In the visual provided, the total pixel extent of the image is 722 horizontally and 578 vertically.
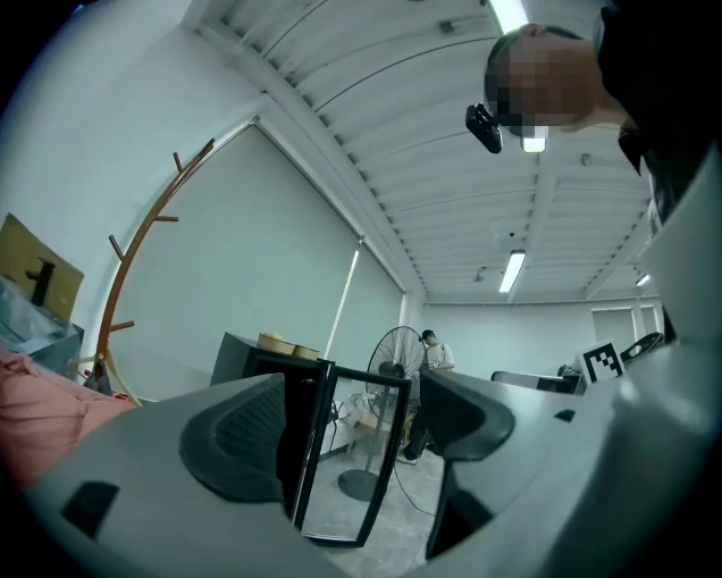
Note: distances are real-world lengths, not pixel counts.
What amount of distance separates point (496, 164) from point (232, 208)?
2.306 m

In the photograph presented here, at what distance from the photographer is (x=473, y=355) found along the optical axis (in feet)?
9.987

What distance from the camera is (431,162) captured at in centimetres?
142.0

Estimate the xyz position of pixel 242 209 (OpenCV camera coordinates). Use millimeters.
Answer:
(-834, -565, 997)

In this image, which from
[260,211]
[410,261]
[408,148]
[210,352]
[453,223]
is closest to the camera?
[210,352]

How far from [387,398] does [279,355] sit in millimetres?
507

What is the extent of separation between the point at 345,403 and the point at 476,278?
262.6 centimetres

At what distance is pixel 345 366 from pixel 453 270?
251.7cm

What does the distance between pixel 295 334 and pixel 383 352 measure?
749mm

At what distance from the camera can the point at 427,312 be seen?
3.984 metres

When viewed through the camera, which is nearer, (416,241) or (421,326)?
(416,241)

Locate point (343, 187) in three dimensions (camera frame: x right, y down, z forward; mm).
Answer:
(-183, -1076, 1658)

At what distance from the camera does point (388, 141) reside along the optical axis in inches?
52.24

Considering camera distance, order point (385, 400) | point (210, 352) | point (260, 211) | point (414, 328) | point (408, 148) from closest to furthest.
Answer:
point (385, 400), point (210, 352), point (260, 211), point (408, 148), point (414, 328)

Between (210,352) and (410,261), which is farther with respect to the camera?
(410,261)

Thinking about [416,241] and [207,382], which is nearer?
[207,382]

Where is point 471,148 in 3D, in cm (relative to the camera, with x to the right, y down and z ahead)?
(102.6, -129.9, 115.5)

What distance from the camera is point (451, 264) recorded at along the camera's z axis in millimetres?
2818

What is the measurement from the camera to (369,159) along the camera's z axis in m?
1.546

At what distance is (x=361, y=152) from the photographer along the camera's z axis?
1493mm

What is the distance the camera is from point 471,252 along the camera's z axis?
7.937 feet

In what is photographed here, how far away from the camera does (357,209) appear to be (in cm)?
188.7

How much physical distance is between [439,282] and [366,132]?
9.840 feet
